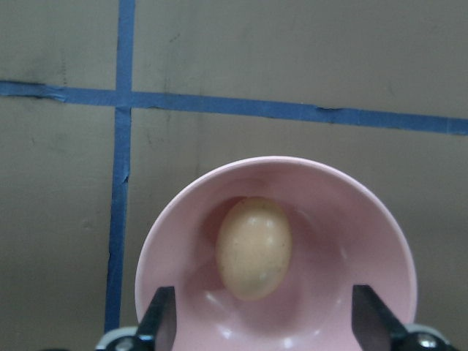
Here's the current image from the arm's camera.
To fit around the tan egg at (254,243), the fingers should spread 42 mm.
From the lens, the tan egg at (254,243) is about 181 mm away.
